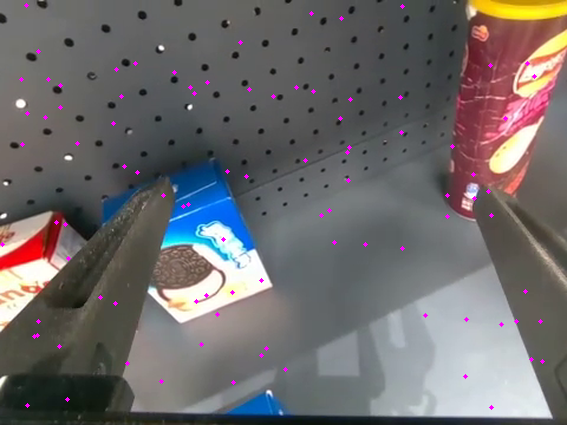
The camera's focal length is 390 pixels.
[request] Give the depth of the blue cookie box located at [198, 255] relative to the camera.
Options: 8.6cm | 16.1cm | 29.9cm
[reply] 29.9cm
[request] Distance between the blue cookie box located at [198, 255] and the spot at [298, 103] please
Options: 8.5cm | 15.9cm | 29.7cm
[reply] 15.9cm
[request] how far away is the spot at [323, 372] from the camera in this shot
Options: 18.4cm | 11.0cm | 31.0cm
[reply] 31.0cm
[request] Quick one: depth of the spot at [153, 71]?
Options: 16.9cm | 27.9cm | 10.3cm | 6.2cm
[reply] 27.9cm
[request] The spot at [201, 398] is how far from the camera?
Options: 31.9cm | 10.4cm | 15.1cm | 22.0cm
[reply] 31.9cm
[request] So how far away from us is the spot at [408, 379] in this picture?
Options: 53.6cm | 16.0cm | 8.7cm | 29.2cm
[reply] 29.2cm
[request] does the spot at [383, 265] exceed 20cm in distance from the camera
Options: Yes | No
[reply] Yes
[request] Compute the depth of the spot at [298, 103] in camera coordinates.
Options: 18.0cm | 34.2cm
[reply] 34.2cm
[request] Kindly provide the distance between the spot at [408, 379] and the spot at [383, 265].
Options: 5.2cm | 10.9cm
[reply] 10.9cm
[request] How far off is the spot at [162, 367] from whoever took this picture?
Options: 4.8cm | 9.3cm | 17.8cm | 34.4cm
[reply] 34.4cm
